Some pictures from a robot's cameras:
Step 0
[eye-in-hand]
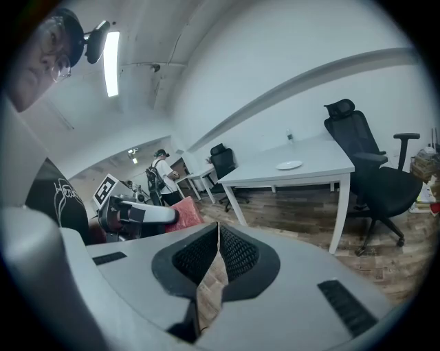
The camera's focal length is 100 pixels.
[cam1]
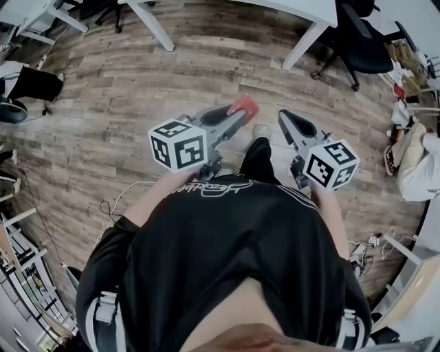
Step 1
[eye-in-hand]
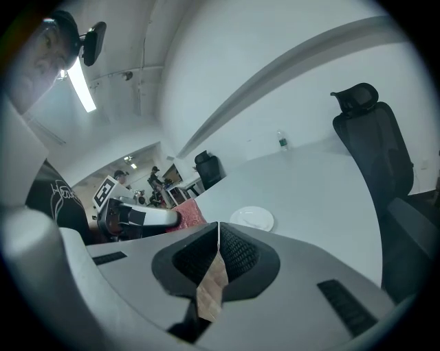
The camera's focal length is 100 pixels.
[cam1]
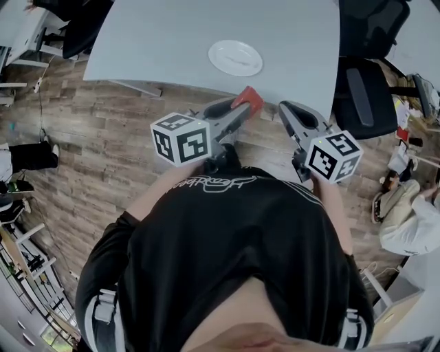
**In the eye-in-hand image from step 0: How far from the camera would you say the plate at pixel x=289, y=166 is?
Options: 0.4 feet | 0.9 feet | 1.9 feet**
1.9 feet

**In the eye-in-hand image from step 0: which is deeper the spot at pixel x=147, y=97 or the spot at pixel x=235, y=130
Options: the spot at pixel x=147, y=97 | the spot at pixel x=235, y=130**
the spot at pixel x=147, y=97

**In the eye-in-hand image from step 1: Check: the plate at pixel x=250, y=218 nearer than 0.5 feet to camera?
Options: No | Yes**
No

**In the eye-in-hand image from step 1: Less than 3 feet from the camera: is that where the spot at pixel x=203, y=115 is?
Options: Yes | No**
No

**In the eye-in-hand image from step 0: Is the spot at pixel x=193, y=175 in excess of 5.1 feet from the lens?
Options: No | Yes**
Yes

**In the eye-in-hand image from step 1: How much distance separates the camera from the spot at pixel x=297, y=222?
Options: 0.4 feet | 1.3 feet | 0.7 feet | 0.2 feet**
0.7 feet

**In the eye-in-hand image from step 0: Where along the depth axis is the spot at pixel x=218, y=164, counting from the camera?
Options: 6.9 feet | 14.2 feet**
6.9 feet

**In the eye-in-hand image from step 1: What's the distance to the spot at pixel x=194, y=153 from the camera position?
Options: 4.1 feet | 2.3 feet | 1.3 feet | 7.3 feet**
7.3 feet

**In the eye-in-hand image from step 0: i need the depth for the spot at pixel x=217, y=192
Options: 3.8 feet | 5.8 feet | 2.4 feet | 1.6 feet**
5.8 feet

